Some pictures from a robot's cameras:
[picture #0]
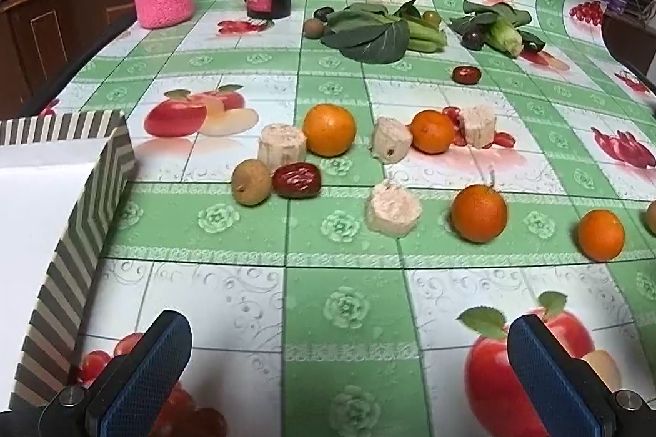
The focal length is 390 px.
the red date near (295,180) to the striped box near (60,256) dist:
5 inches
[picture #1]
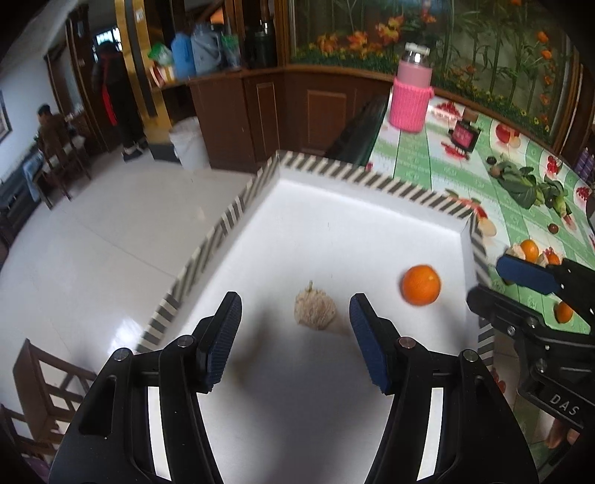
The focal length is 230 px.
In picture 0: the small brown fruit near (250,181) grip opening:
1 inch
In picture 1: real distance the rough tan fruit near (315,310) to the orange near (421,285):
3 inches
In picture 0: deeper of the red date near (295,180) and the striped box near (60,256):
The red date
